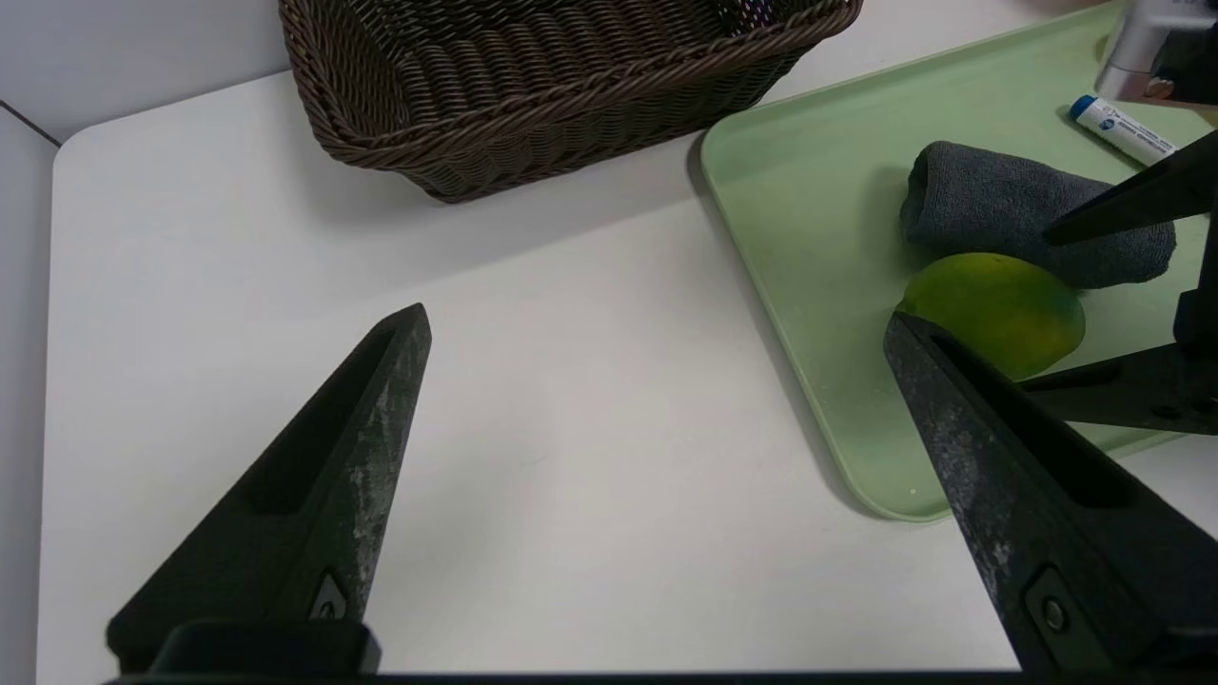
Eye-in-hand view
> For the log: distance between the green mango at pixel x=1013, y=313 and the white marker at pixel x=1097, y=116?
0.195 m
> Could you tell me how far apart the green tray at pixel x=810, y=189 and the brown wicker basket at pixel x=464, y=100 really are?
0.238 m
